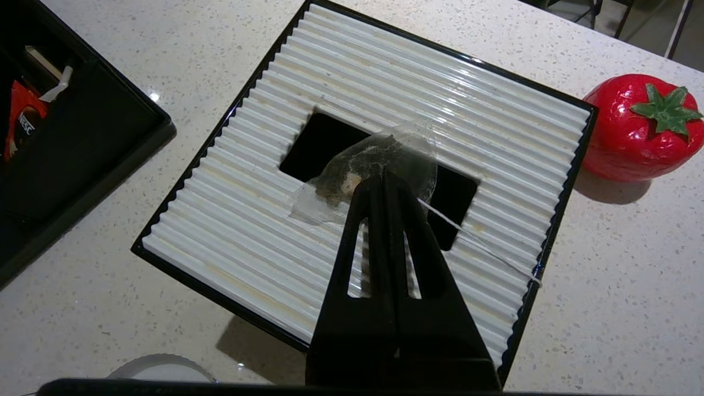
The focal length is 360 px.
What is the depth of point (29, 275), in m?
0.274
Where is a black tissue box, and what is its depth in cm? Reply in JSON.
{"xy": [264, 219], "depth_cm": 12.9}
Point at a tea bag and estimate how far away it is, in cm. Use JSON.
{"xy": [380, 157], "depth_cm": 12.8}
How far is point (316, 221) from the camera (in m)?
0.129
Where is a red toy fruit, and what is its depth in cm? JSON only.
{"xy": [638, 128], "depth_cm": 24.0}
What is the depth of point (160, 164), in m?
0.305
